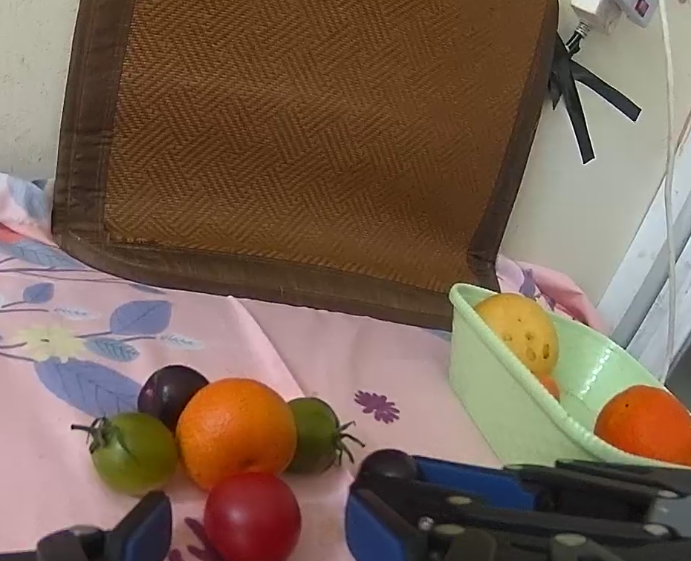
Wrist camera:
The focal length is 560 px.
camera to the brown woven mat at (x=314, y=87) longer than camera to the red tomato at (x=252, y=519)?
Yep.
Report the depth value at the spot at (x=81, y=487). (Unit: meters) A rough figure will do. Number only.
0.15
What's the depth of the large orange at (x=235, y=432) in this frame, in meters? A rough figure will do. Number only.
0.16
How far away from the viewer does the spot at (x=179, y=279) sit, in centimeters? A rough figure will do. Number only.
33
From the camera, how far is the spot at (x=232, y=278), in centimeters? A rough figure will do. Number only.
34
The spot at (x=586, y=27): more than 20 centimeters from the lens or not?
Yep.
